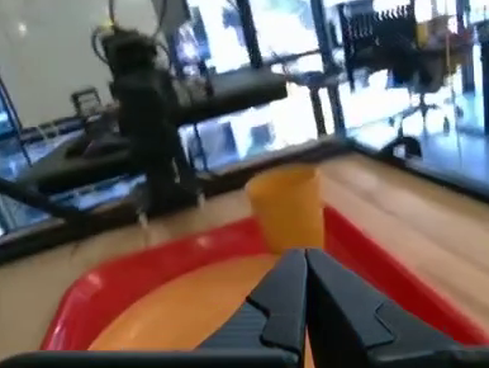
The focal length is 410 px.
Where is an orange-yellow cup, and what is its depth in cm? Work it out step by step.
Pixel: (302, 231)
Edge pixels: (255, 213), (322, 203)
Size in pixels = √((322 - 255)² + (213 - 203)²) = 68 px
Physical size ≈ 7.0 cm
Depth = focal length × physical size / size in pixels = 410 × 7.0 / 68 = 42.2 cm
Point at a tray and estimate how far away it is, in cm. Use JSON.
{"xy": [124, 277], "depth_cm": 52.5}
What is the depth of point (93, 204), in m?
0.783
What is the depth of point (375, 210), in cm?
55.5
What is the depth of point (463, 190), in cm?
53.8
